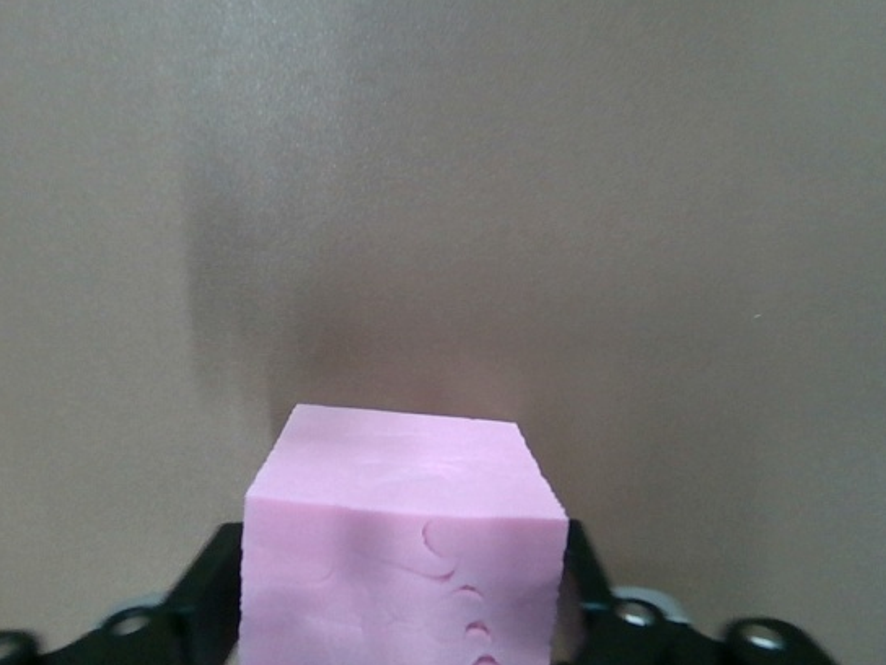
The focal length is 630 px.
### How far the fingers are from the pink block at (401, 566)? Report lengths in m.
Roughly 0.052m

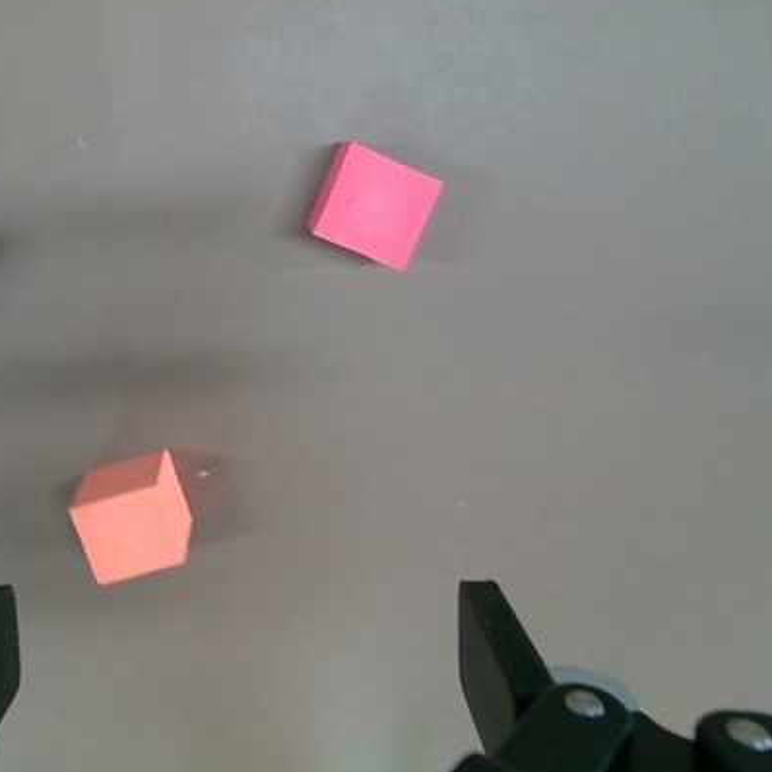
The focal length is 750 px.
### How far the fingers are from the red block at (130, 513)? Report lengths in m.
Roughly 0.353m

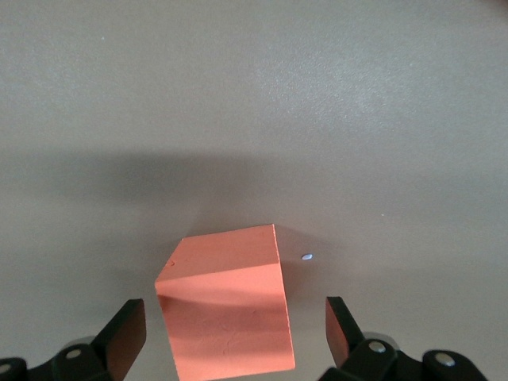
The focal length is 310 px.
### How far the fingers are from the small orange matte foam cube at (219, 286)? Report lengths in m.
Roughly 0.024m

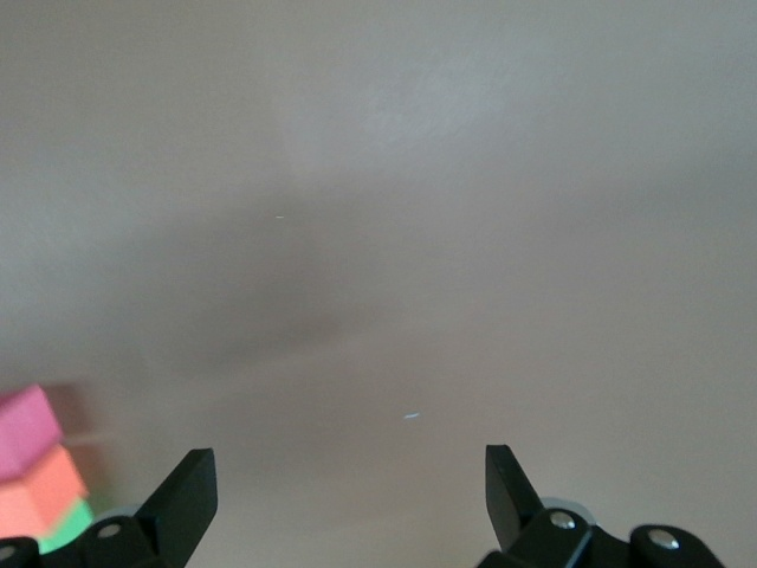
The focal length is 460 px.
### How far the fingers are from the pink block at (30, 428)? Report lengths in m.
Roughly 0.443m

